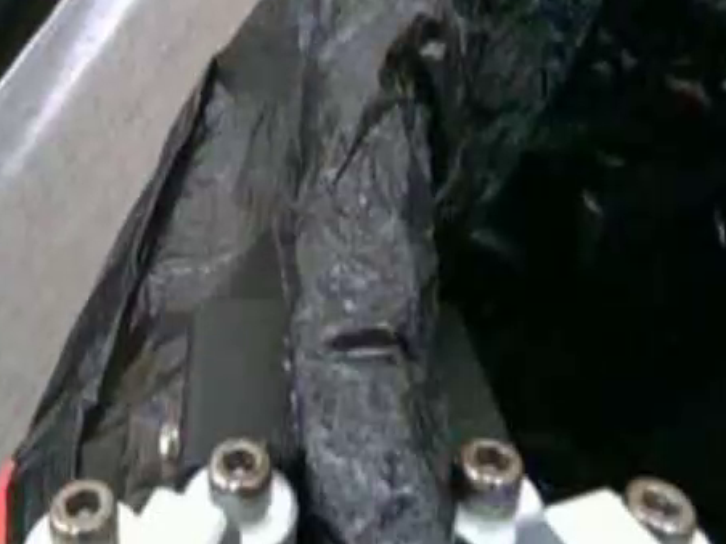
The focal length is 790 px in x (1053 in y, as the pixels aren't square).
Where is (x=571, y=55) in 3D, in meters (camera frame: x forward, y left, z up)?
(0.152, -0.038, 0.030)

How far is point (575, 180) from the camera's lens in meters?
0.199

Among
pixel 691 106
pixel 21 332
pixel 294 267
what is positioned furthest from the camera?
pixel 21 332

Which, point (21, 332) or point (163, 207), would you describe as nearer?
point (163, 207)

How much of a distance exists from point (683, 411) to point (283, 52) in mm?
150

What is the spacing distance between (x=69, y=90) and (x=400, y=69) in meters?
0.374

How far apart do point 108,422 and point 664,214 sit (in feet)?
0.477

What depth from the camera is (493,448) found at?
3.87 inches

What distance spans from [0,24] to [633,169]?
1.280 ft

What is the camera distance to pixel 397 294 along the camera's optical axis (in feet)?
0.336

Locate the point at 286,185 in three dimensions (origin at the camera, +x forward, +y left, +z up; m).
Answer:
(0.118, 0.012, 0.010)

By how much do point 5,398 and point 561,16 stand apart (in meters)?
0.381

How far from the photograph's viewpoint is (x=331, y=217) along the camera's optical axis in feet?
0.347

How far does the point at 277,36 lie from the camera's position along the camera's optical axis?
13.2 cm

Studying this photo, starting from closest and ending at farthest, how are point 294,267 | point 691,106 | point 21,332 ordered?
point 294,267 → point 691,106 → point 21,332

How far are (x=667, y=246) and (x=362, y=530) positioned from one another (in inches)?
5.52

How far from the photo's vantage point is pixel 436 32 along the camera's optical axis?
0.399 ft

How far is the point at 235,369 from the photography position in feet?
0.333

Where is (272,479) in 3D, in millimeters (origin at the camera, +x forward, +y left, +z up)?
(91, 11, -18)

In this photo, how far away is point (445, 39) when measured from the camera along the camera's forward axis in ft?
0.402

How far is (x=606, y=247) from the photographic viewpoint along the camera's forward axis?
20.6 cm

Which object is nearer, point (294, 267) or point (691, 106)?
point (294, 267)
